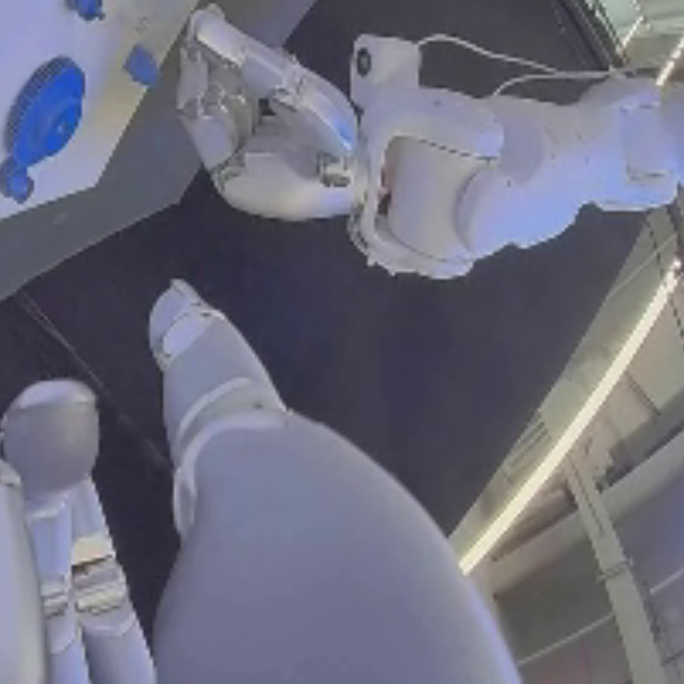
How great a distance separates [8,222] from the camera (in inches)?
11.27

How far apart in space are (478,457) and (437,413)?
0.185 metres

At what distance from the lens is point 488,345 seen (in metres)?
1.243

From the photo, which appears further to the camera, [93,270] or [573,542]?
[573,542]

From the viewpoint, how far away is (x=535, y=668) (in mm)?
2257

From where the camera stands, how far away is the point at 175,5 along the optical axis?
0.314 meters

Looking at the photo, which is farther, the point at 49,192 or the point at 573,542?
the point at 573,542

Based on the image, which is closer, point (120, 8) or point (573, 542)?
point (120, 8)

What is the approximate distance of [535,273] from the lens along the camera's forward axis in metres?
1.278

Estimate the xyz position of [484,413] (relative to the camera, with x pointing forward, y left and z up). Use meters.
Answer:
(1.269, -0.395, -0.141)

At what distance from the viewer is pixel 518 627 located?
240.0cm

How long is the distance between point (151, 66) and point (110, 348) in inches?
27.53

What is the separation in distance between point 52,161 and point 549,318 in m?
1.302

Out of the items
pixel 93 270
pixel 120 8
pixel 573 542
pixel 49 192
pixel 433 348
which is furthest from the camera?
pixel 573 542

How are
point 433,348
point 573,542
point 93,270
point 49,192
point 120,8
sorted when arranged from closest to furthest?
1. point 120,8
2. point 49,192
3. point 93,270
4. point 433,348
5. point 573,542

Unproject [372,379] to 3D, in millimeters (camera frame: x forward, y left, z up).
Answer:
(1134, -74, -70)

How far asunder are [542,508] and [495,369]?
1689mm

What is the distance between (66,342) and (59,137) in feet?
2.342

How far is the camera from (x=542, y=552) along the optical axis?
2.560m

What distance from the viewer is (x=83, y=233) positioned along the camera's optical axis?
449 mm

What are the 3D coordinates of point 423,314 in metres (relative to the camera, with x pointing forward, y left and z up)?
(1.159, -0.200, 0.056)

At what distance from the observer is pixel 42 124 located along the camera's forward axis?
227 mm

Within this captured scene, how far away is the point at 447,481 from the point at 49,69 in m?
1.211
